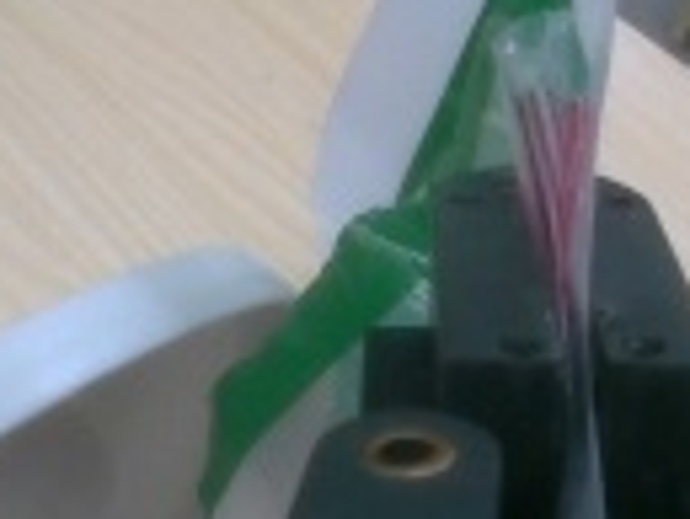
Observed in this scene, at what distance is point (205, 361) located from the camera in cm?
13.9

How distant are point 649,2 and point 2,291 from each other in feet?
5.805

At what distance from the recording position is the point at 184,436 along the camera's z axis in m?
0.143

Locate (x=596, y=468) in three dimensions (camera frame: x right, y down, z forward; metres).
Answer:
(0.017, 0.014, 0.081)

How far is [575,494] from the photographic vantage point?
80 millimetres

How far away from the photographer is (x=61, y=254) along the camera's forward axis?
0.386m

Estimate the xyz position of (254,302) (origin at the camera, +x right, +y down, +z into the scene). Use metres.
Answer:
(-0.009, 0.004, 0.127)

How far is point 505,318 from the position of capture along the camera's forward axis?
8.6 centimetres

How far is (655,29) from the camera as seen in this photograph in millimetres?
1882

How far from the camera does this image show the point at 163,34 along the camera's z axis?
1.585 ft

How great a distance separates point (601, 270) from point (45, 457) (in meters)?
0.064

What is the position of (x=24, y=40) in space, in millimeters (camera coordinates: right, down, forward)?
(-125, -86, 459)

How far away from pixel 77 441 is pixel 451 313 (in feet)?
0.189

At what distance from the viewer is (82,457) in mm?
132

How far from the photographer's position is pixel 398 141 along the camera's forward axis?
5.80 inches

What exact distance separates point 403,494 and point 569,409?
2.0 centimetres
